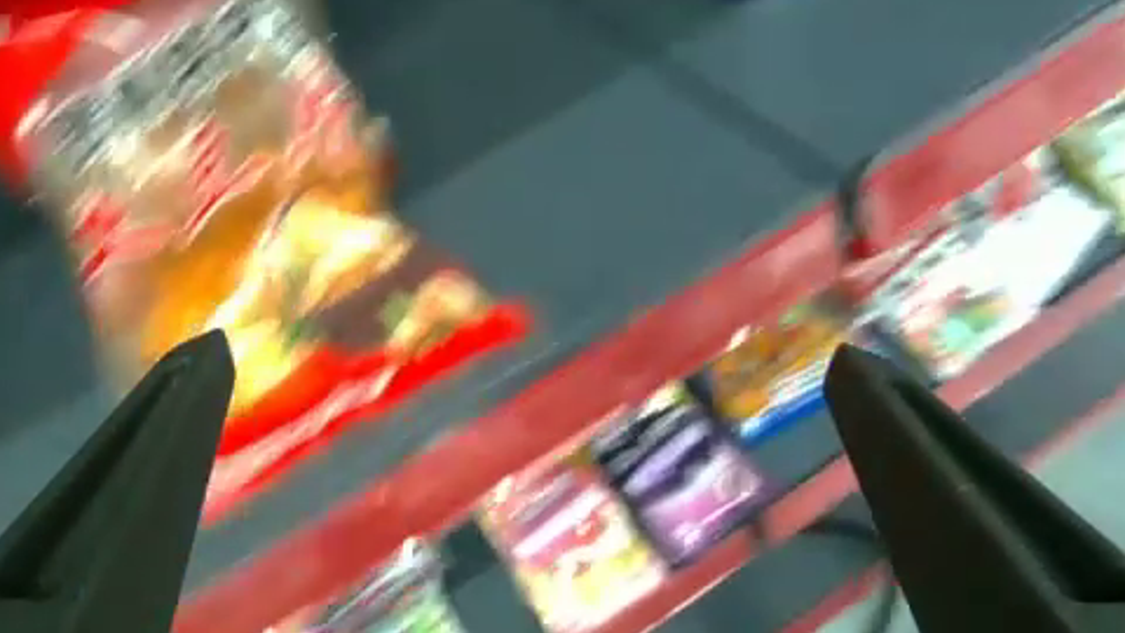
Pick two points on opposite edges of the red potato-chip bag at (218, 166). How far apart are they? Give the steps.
Real size ≈ 14.0 cm
Endpoints: (80, 269), (340, 76)
Size in pixels = sqrt((340 - 80)^2 + (269 - 76)^2) = 324 px
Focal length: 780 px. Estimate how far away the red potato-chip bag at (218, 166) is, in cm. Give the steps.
Distance from the camera = focal length * real size / size in pixels = 780 * 14.0 / 324 = 33.7 cm
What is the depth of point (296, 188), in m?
0.32
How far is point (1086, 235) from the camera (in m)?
0.78
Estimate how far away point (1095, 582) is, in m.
0.08
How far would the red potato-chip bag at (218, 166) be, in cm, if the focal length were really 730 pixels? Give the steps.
Distance from the camera = focal length * real size / size in pixels = 730 * 14.0 / 324 = 31.5 cm
